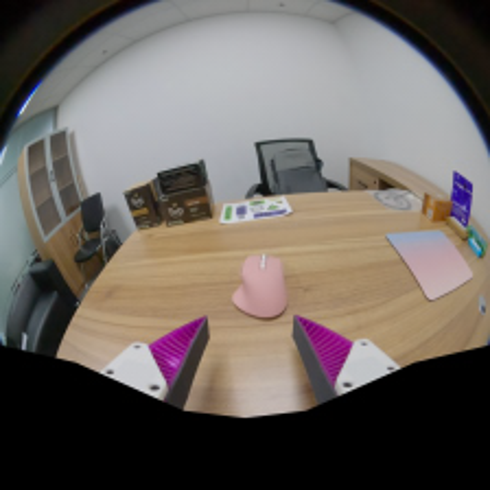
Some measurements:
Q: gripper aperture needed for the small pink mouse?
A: 0.062 m
